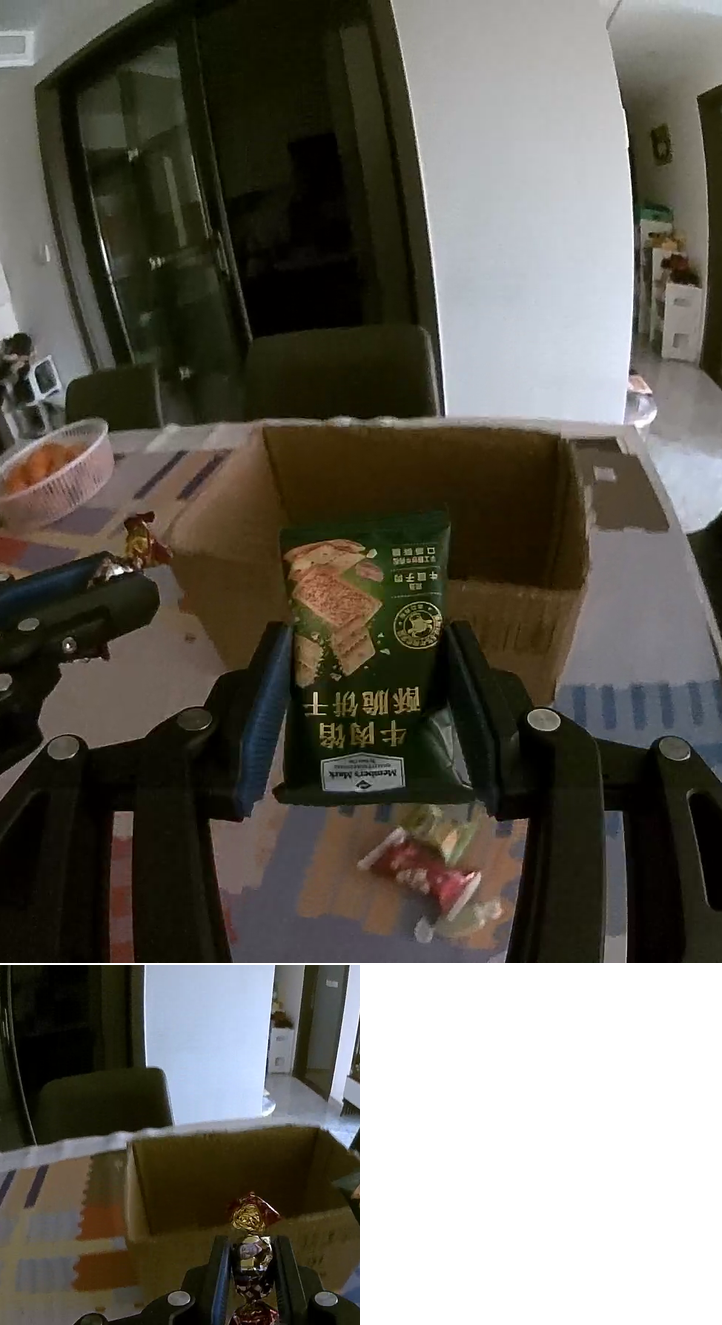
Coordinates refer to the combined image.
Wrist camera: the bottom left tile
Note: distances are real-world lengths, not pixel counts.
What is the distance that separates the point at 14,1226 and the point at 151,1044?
1.084 m

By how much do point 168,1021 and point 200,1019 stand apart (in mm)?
152

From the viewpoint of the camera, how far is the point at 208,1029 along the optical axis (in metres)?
1.311

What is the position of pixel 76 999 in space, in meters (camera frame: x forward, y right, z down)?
(1.374, -0.601, -0.781)

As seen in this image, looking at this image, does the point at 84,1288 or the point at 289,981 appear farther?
the point at 289,981

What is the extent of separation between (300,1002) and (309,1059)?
753mm

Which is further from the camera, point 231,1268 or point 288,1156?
point 288,1156

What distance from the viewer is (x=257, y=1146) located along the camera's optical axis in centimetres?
33.5

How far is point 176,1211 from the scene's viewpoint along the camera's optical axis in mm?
373

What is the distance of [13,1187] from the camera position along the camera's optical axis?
1.738ft

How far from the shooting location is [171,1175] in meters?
0.345

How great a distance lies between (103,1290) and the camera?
0.325 meters

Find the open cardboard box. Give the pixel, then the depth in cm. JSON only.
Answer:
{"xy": [226, 1180], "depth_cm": 35.4}

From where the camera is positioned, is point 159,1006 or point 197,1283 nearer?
point 197,1283

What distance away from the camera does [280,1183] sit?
36.5 cm

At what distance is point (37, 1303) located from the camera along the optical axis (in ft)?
1.006

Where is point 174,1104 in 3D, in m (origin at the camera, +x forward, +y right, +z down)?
(1.488, -0.029, -0.206)

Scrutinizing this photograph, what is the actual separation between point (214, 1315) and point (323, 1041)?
3.454 metres
